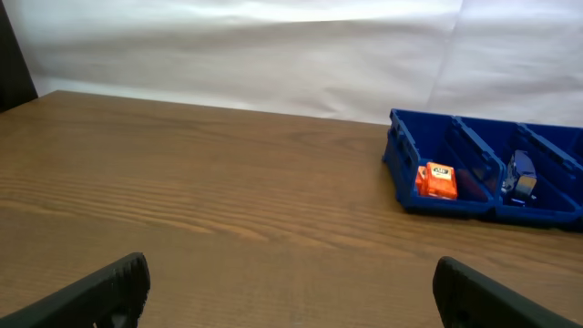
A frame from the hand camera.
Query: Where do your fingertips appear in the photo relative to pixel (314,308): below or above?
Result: above
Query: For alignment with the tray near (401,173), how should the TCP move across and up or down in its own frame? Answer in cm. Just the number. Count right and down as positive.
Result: [13.7, 11.2]
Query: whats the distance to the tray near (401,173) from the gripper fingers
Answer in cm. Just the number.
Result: 33.6
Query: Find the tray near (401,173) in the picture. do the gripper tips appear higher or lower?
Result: lower
